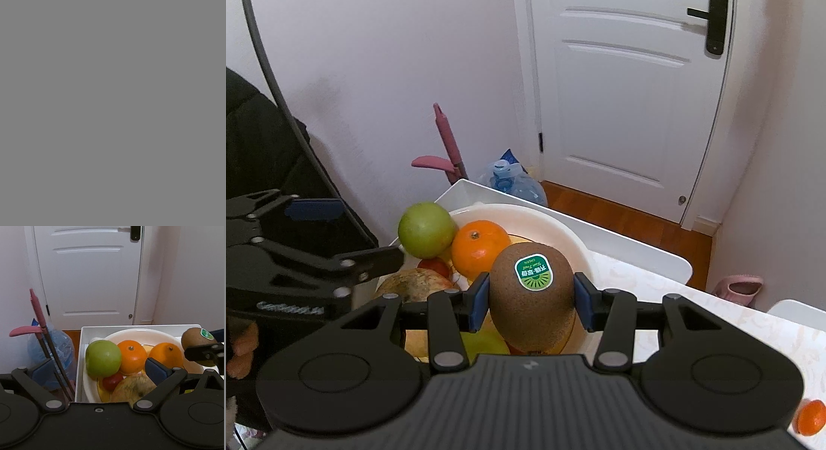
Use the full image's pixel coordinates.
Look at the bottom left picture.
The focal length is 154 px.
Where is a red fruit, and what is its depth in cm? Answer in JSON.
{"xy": [112, 381], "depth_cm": 21.2}
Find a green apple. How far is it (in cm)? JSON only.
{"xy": [103, 358], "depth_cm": 19.3}
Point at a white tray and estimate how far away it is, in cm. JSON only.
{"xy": [80, 359], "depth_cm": 23.7}
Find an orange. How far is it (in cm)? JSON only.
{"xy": [132, 356], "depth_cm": 22.9}
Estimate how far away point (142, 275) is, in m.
1.12
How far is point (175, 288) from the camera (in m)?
0.93
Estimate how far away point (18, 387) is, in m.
0.08
